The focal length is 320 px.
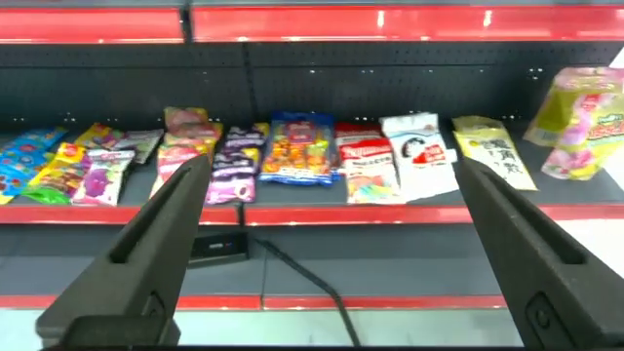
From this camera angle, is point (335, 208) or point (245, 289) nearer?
point (335, 208)

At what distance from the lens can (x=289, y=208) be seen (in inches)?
27.16

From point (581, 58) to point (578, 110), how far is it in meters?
0.200

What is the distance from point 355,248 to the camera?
3.478 ft

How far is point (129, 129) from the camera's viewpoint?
0.900 meters

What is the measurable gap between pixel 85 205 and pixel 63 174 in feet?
0.406

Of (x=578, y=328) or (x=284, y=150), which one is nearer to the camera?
(x=578, y=328)

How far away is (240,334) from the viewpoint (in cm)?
96.4

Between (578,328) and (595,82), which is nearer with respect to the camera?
(578,328)

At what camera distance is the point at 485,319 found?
39.70 inches

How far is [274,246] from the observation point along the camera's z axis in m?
1.051

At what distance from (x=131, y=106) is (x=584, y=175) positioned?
3.711ft

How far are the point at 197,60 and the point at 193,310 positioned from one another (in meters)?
0.732

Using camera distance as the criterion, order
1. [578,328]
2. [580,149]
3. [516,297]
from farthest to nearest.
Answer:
[580,149]
[516,297]
[578,328]

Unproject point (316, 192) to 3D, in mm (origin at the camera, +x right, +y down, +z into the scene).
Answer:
(15, 23, 713)

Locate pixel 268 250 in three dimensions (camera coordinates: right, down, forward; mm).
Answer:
(-133, 220, 1044)

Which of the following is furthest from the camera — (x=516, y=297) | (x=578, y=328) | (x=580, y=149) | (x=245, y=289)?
(x=245, y=289)

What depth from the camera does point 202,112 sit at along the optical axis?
852 mm

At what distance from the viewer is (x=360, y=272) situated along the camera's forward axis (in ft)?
3.310

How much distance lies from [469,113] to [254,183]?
610 mm

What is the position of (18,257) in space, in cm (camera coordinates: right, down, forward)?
(-97.0, 25.0, 107.2)

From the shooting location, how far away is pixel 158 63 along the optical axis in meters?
0.754

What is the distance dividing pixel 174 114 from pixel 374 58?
53.4cm
